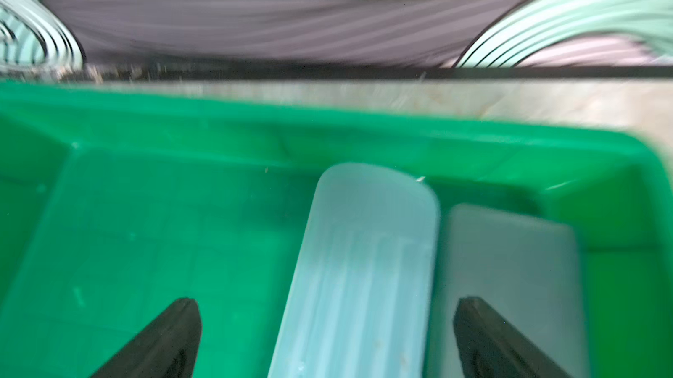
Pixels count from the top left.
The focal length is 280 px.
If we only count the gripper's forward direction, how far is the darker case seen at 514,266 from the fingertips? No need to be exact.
Around 51 millimetres

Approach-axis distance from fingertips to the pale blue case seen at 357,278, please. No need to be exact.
Around 54 millimetres

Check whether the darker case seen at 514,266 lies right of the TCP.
Yep

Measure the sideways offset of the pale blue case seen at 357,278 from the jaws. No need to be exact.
Right 17 millimetres

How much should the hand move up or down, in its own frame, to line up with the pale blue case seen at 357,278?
Down 51 millimetres

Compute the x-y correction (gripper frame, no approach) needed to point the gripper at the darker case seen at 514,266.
Right 104 millimetres, down 39 millimetres

